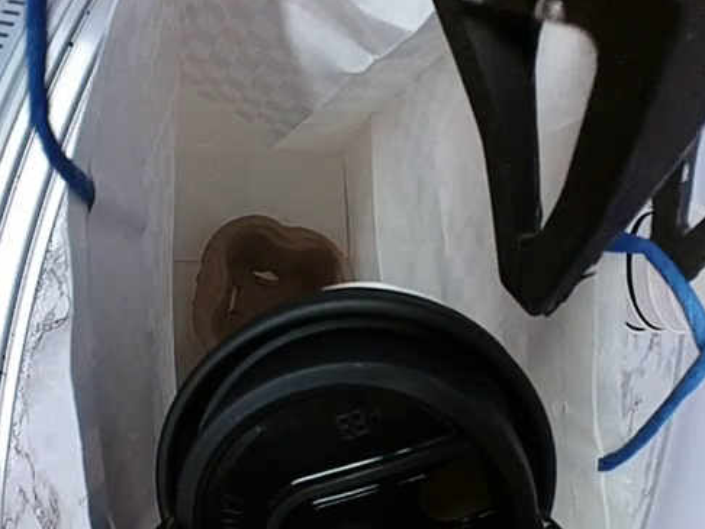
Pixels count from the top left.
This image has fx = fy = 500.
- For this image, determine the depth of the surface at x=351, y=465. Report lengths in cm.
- 8.4 centimetres
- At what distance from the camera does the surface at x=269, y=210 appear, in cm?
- 38.0 centimetres
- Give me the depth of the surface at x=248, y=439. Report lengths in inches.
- 3.2 inches
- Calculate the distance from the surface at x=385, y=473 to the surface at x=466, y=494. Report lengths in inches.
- 0.6 inches
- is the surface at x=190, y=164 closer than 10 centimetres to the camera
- no
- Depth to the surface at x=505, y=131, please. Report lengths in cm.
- 9.5 centimetres
